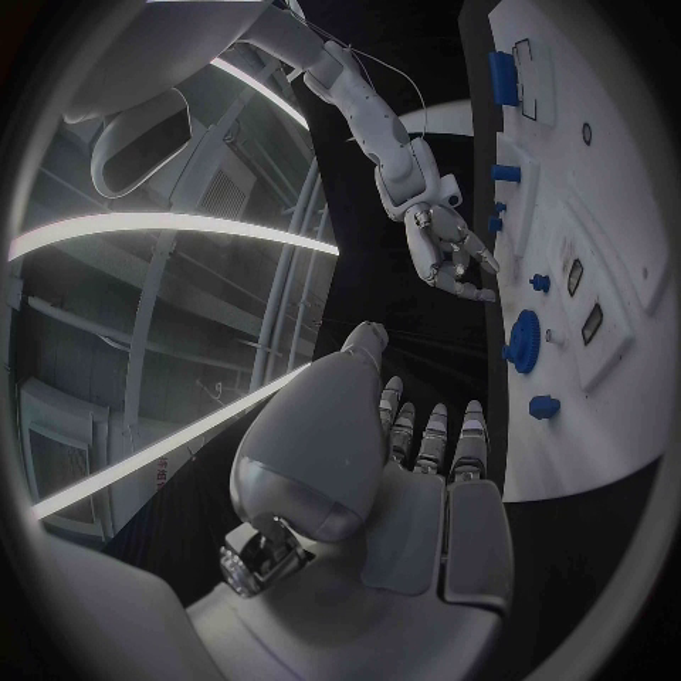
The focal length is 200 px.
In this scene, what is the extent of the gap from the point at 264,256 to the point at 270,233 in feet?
2.84

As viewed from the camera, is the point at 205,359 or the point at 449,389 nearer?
the point at 449,389

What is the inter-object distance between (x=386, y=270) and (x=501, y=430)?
124.3 cm

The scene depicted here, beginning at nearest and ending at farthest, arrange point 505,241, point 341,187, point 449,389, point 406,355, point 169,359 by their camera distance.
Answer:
1. point 505,241
2. point 449,389
3. point 406,355
4. point 341,187
5. point 169,359

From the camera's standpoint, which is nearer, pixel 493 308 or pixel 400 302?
pixel 493 308

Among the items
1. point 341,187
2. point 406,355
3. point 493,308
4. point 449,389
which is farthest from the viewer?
point 341,187

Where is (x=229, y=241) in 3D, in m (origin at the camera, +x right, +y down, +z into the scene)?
(-1.465, -1.019, 2.132)

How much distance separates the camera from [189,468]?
742mm

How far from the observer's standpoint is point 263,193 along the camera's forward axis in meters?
2.42

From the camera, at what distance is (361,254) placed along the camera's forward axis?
1514mm

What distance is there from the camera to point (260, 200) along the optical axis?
7.854ft

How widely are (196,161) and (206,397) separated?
7.971 feet

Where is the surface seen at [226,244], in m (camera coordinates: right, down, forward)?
(-1.492, -0.983, 2.113)

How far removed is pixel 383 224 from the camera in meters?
1.29

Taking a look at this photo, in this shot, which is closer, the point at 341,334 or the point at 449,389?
the point at 449,389

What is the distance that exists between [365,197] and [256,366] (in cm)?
185.8

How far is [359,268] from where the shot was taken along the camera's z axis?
4.897 ft

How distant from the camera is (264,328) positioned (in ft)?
7.28

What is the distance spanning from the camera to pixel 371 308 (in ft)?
4.40

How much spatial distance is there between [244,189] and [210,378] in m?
2.09

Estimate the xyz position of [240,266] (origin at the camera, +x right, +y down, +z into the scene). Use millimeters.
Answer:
(-1344, -784, 2276)

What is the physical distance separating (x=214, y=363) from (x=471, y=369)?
2610mm

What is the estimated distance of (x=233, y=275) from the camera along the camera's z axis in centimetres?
221.7
